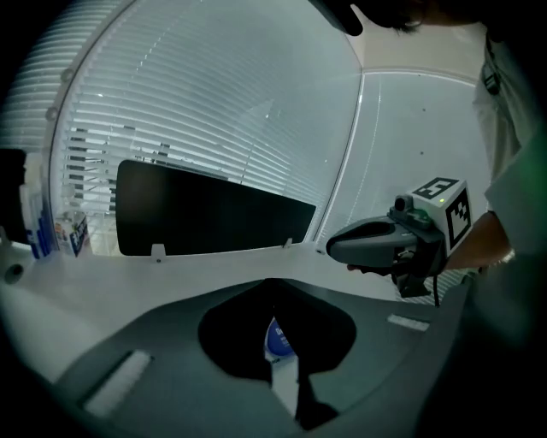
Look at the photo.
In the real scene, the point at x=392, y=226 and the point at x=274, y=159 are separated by 0.416 metres, point to point.
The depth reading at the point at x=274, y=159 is 0.446 metres.
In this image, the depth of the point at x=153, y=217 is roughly 0.242 metres.
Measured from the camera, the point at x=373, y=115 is 0.612 metres away.
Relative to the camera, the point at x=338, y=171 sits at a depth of 0.797 metres.
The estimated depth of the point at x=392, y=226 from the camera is 0.119 metres.
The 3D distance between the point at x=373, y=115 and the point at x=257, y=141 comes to 0.902 metres.
